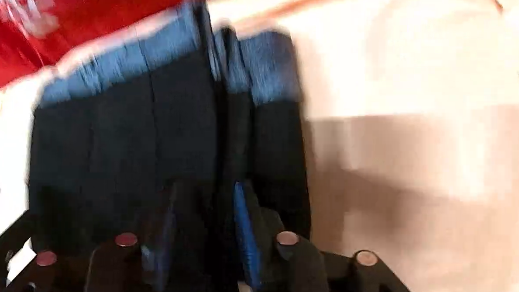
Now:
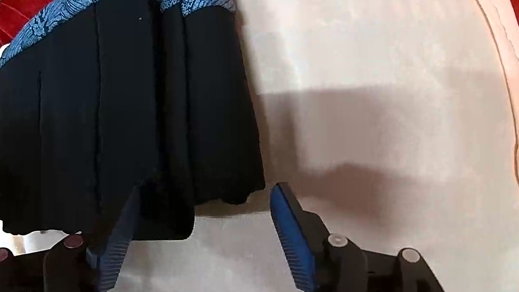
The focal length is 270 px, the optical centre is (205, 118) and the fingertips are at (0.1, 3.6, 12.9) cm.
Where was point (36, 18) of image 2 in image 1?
[87, 62]
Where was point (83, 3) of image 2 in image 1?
[138, 69]
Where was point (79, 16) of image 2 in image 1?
[134, 81]
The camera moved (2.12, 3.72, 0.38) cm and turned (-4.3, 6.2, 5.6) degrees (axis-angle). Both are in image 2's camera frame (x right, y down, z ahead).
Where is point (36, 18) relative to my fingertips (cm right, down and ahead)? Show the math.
Match in image 1: (87, 62)
Lens distortion: too large to triangulate
Estimated depth ≈ 20.0 cm
Right of the camera ≈ -15.6 cm
Down from the camera ≈ -9.3 cm
Offset = (right, down, depth) - fingertips = (-15.6, -9.3, 20.0) - (0.1, 3.6, 12.9) = (-15.7, -12.9, 7.1) cm
Would the fingertips close on that exact spot? no
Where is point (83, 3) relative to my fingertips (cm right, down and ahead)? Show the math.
Match in image 1: (138, 69)
Lens distortion: too large to triangulate
Estimated depth ≈ 17.2 cm
Right of the camera ≈ -9.1 cm
Down from the camera ≈ -8.6 cm
Offset = (right, down, depth) - fingertips = (-9.1, -8.6, 17.2) - (0.1, 3.6, 12.9) = (-9.2, -12.2, 4.3) cm
Would the fingertips close on that exact spot? no
